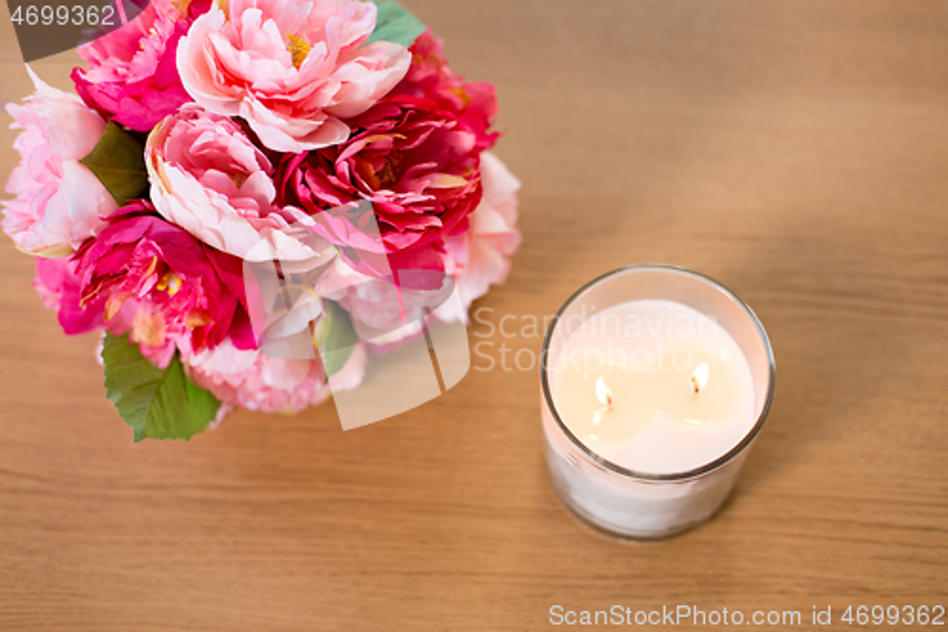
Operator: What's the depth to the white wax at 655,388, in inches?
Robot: It's roughly 16.8 inches from the lens.
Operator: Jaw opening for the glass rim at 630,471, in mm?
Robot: Probably around 84 millimetres.
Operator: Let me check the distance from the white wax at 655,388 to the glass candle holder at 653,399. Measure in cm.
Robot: approx 0.5 centimetres
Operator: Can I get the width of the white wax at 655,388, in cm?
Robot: About 7.8 centimetres, judging by the image.
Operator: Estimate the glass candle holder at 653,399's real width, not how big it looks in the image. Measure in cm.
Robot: Maybe 8.6 centimetres.
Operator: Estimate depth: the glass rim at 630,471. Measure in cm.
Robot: Close to 37.6 centimetres.
